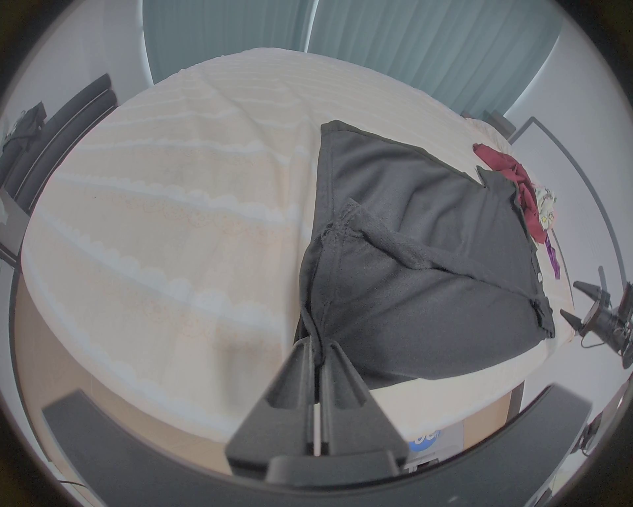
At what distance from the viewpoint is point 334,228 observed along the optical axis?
0.445ft

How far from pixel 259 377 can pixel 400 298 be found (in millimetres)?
116

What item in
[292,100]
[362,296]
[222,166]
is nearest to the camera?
[362,296]

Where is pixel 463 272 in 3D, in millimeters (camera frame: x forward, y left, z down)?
(148, -157, 21)

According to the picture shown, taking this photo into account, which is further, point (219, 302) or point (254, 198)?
point (254, 198)

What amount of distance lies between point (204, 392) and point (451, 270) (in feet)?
0.75

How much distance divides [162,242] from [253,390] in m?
0.13

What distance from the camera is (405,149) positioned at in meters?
0.21

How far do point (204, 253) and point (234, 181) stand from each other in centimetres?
7.2

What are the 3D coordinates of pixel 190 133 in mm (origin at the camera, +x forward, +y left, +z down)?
(160, 160, -152)

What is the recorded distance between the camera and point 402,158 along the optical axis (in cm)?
20.1

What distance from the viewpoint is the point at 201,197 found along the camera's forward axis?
12.9 cm

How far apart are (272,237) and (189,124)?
0.22m

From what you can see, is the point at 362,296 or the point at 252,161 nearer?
the point at 362,296

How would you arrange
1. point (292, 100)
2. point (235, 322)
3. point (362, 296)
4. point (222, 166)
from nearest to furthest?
point (235, 322)
point (362, 296)
point (222, 166)
point (292, 100)

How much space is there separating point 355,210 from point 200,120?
24.9 centimetres

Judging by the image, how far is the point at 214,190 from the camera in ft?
0.44

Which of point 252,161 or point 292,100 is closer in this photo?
point 252,161

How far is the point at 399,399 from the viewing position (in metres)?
0.10

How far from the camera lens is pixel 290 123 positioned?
0.20 metres

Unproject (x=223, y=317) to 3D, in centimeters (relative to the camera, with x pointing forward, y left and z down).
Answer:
(9.8, 5.9, 4.1)

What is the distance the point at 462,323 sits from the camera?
0.13 m

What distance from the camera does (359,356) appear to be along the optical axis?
0.10m
